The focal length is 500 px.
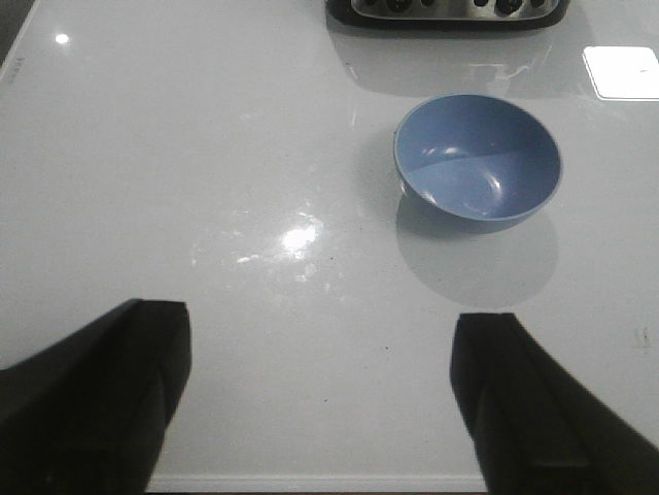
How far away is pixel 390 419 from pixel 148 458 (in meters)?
0.29

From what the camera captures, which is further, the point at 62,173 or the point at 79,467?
the point at 62,173

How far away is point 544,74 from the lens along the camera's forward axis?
53.7 cm

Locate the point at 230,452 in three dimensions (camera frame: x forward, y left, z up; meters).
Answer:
(0.338, 0.067, -0.151)

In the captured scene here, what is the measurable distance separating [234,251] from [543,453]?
14.38 inches

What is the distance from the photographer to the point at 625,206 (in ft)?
1.46

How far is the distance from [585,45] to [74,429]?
2.048 feet

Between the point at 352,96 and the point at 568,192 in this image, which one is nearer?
the point at 568,192

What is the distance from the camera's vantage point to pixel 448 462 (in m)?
0.34

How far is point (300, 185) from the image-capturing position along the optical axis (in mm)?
457

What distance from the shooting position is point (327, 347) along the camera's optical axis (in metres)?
0.38

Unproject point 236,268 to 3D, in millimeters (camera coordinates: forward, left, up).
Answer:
(411, 77, -36)

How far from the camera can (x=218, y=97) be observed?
51.7 cm

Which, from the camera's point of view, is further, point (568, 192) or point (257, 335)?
point (568, 192)

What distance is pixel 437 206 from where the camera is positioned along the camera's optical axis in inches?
14.80

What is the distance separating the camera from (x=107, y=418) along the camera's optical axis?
7.6cm

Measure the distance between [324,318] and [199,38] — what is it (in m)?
0.36

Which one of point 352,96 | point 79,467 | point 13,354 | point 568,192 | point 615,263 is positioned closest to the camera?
point 79,467

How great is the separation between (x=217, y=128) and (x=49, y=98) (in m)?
0.18

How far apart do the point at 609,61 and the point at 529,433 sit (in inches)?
22.90

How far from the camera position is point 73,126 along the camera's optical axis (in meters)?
0.49

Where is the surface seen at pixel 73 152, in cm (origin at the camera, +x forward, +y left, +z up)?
(47.7, 24.1, 6.8)

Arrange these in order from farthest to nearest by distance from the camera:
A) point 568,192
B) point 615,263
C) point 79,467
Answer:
point 568,192 → point 615,263 → point 79,467
